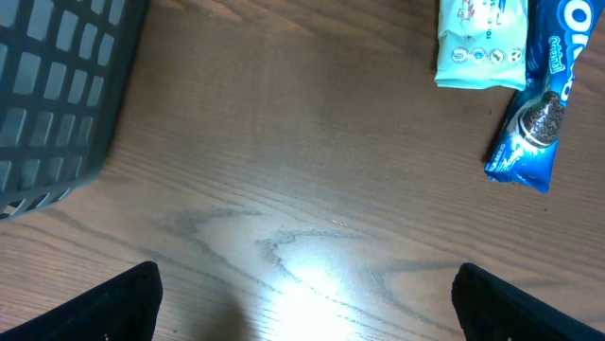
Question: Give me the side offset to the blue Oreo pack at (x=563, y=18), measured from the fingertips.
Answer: right 20.9 cm

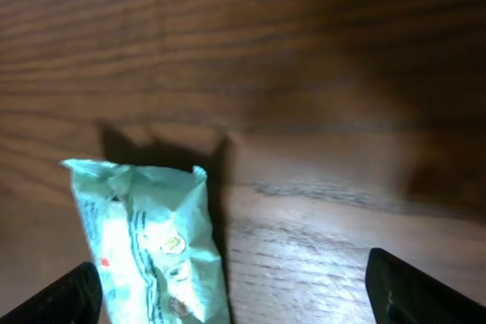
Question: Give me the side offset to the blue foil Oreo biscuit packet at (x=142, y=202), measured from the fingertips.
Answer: left 3.4 cm

